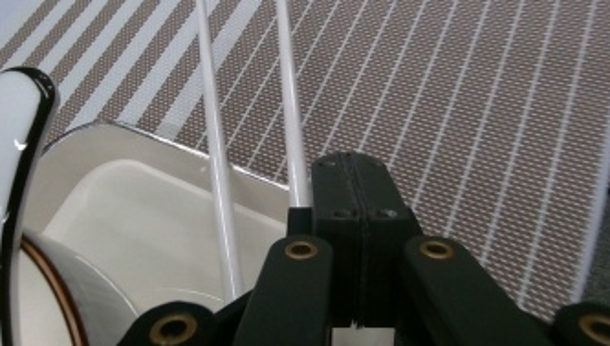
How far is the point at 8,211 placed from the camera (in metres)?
0.07

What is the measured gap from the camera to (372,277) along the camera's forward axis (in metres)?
0.08

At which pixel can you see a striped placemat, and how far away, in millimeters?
(475,63), 154 millimeters

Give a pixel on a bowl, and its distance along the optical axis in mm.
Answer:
(61,299), 72 mm

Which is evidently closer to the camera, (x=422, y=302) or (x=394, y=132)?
(x=422, y=302)

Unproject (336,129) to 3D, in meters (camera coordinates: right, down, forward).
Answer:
(0.012, -0.017, 0.155)

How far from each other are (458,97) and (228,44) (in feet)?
0.35

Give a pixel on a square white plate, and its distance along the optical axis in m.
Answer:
(145,182), 0.159 m

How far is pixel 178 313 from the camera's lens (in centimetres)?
5.8

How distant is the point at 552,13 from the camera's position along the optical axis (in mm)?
155

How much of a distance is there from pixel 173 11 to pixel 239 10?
0.04m

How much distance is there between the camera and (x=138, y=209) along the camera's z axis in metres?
0.16

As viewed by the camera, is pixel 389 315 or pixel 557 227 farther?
pixel 557 227

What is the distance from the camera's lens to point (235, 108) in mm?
170

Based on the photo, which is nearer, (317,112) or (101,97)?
(317,112)

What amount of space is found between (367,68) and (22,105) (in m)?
0.12

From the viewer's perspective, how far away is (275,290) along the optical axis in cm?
6.2

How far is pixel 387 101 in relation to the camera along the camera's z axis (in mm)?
155

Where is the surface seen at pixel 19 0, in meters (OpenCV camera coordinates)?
(-0.173, -0.104, 0.240)

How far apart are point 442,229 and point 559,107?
0.06 metres
